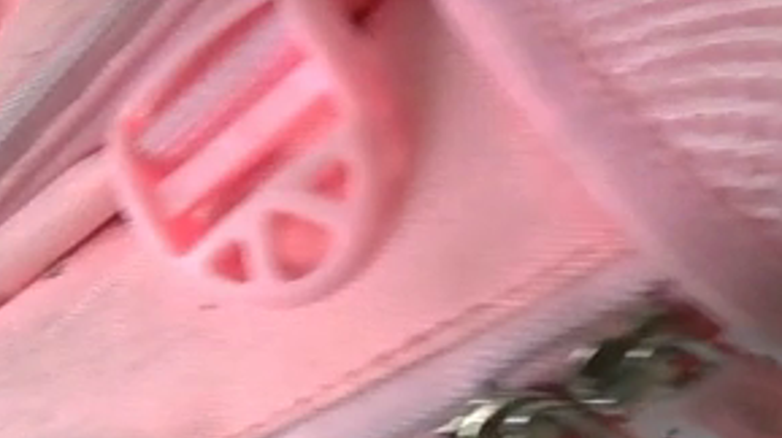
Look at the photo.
**Please state how far the pink plastic buckle at (x=258, y=158) has to travel left/right, up/down and forward/back, in directions relative to the camera, to get to the bag at (x=355, y=125). (in inches) Positive means right and up and forward.**
0.5, 0.1, -0.2

**For grasp planning: is the width of the pink plastic buckle less than 0.7 in?**
No

